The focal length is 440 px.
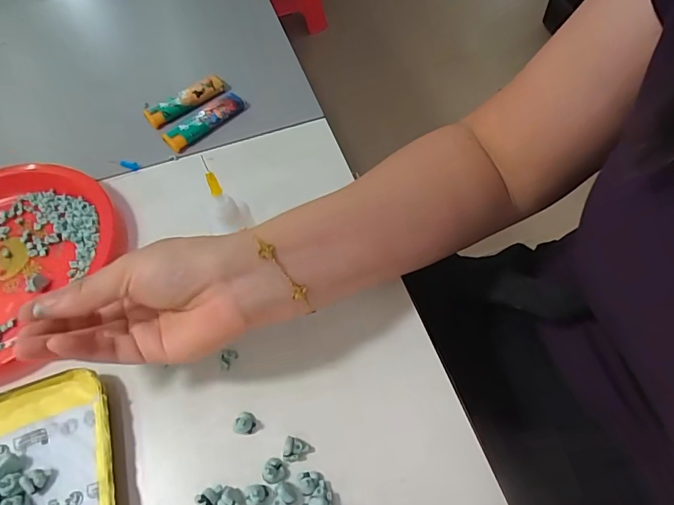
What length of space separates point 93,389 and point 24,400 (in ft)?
0.140

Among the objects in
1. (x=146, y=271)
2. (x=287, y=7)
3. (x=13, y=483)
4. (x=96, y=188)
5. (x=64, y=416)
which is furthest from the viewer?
(x=287, y=7)

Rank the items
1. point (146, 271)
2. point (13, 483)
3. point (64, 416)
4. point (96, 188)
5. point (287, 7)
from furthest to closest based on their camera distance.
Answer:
point (287, 7) → point (96, 188) → point (64, 416) → point (13, 483) → point (146, 271)

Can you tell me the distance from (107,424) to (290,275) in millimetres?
141

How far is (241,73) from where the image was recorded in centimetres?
103.6

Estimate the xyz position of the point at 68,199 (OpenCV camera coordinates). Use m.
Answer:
(-0.218, -0.043, 0.358)

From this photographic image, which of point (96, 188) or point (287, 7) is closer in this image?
point (96, 188)

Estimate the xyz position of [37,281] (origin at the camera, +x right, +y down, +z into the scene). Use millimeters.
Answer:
(-215, 21, 315)

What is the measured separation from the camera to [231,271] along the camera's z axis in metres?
0.220

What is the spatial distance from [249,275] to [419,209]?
0.114 m

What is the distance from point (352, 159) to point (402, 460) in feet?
5.918

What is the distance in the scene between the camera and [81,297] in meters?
0.224

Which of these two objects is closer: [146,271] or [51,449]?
[146,271]

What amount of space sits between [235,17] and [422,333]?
0.761 m

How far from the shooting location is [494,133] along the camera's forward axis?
289 millimetres

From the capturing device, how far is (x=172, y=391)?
0.889 ft

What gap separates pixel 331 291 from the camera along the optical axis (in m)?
0.243

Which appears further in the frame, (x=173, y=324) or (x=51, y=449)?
(x=51, y=449)

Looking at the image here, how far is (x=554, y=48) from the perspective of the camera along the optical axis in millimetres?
261

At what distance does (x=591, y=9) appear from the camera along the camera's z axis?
24.3 cm

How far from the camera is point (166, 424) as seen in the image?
26.3 cm

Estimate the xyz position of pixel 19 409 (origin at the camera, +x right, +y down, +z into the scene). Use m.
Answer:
(-0.195, 0.097, 0.269)

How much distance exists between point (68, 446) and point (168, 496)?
0.069m
